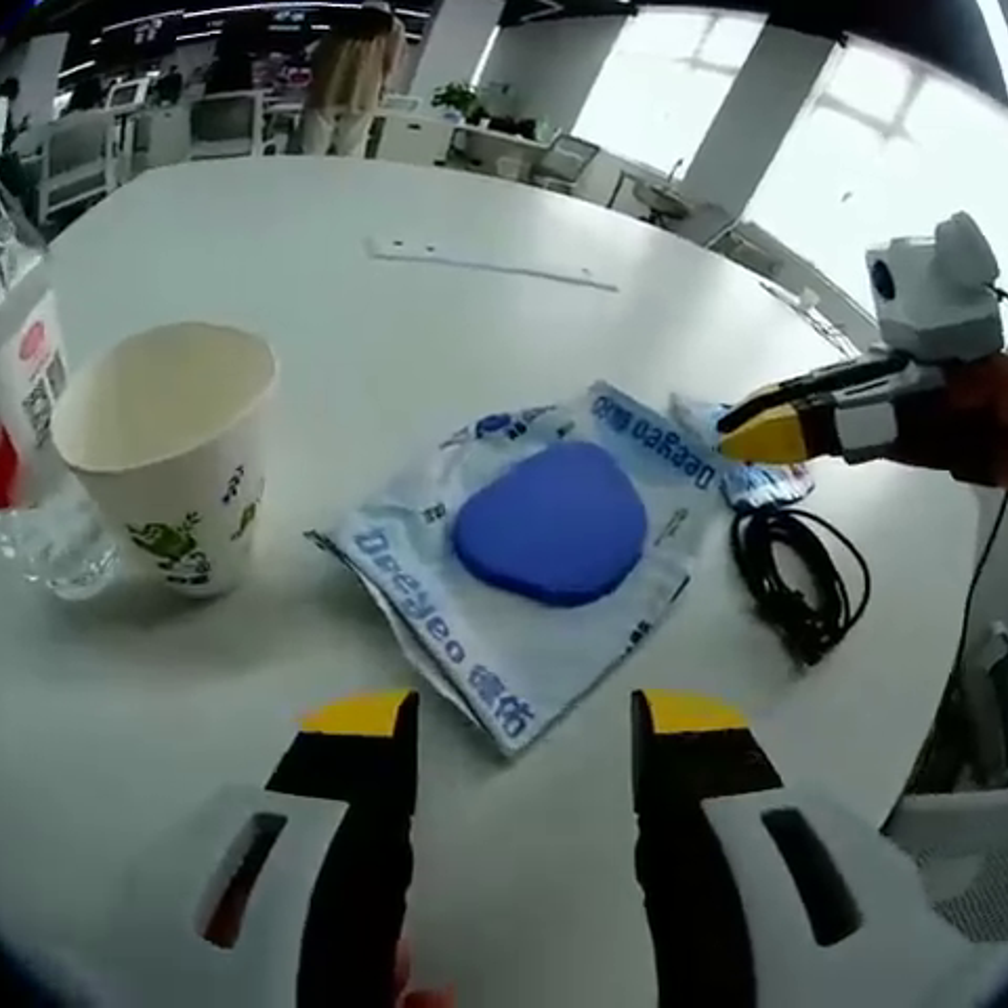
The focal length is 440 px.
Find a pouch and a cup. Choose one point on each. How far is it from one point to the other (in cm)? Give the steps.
Pouch: pixel (496, 656), depth ≈ 15.5 cm
Cup: pixel (169, 484), depth ≈ 8.4 cm
Difference across the image ≈ 9.9 cm
Depth difference = 15.5 − 8.4 = 7.1 cm
Total distance = √(difference across the image² + depth difference²) = √(9.9² + 7.1²) = 12.2 cm
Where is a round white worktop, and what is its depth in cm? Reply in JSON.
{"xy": [471, 316], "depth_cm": 31.9}
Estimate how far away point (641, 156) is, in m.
2.721
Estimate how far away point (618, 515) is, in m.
0.217
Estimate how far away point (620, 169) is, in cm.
253.4
